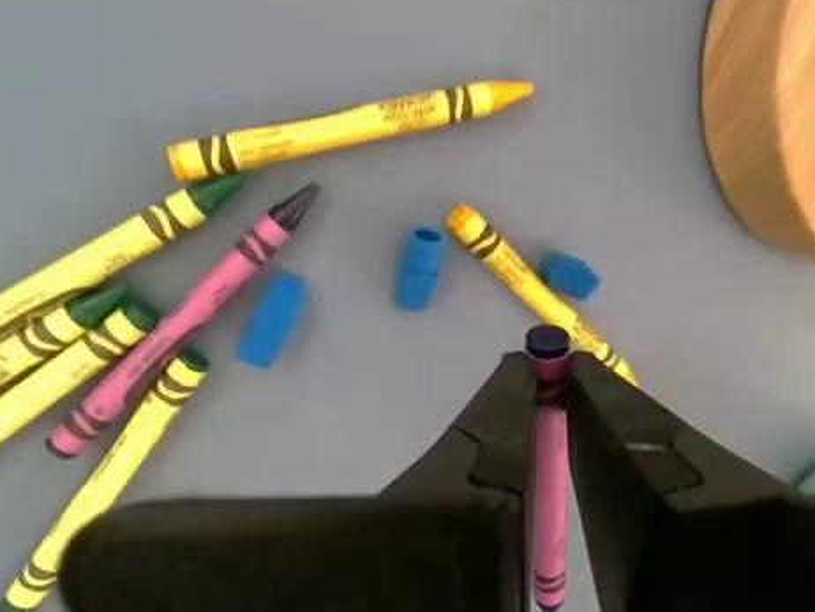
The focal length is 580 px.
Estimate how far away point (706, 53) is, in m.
0.17
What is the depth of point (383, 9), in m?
0.14
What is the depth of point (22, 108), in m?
0.12
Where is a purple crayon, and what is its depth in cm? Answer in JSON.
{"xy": [547, 339], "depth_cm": 10.5}
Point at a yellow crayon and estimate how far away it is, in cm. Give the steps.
Pixel: (233, 152)
Opposite edges: (169, 165), (532, 90)
Span in the image = √((532 − 169)² + (165 − 90)²) = 371 px
Actual span ≈ 9.1 cm
Depth = focal length × actual span / span in the image = 580 × 9.1 / 371 = 14.2 cm
